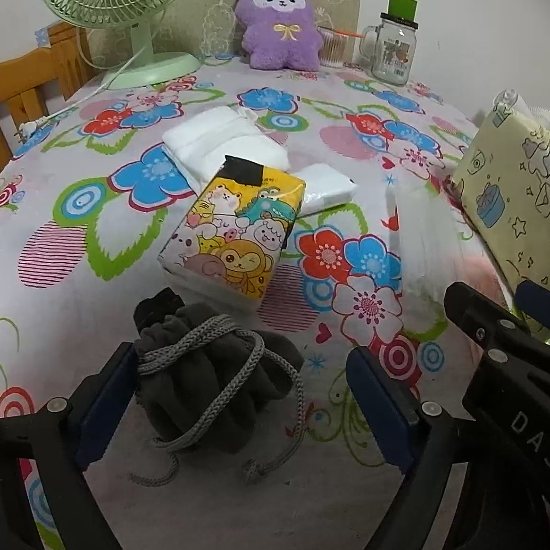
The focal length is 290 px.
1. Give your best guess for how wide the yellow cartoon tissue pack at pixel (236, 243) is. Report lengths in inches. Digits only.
2.0
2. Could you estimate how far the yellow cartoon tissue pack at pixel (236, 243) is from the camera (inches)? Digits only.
5.1
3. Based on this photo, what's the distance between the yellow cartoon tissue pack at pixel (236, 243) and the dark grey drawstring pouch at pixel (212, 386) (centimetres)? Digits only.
6.5
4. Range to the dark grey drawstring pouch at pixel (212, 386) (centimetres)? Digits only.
8.8
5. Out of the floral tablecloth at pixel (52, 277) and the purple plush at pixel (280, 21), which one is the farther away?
purple plush
